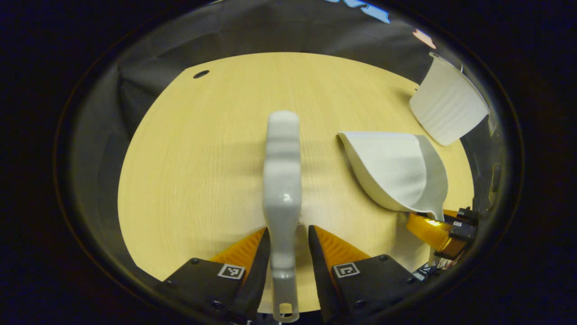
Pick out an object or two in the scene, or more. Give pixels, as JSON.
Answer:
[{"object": "dustpan", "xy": [396, 171]}, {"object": "bin", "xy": [446, 105]}, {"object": "wooden desktop", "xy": [190, 171]}, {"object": "grey small broom", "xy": [282, 180]}]

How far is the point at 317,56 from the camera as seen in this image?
0.266 metres

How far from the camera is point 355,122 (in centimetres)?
18.7

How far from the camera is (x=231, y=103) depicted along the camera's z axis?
0.194 metres
